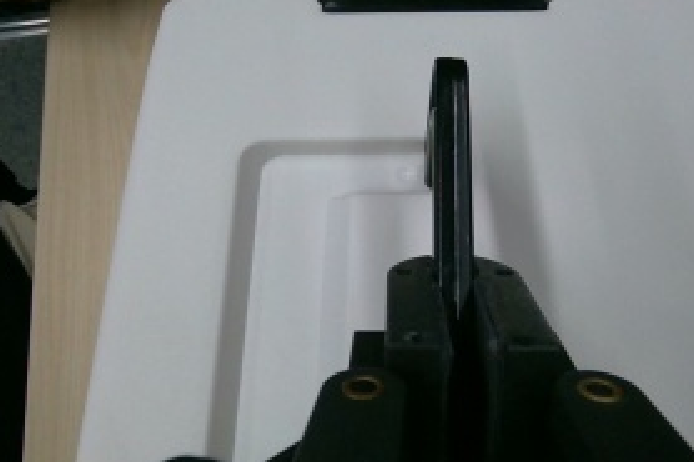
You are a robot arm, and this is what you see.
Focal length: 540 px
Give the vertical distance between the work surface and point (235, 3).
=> roughly 19.9 cm
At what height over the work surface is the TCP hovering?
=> roughly 22.4 cm
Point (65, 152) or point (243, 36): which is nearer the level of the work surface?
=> point (65, 152)
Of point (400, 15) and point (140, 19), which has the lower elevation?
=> point (140, 19)
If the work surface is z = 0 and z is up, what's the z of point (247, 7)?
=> roughly 19.9 cm
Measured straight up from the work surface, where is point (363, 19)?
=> roughly 20.0 cm
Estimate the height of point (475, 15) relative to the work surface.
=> roughly 19.9 cm
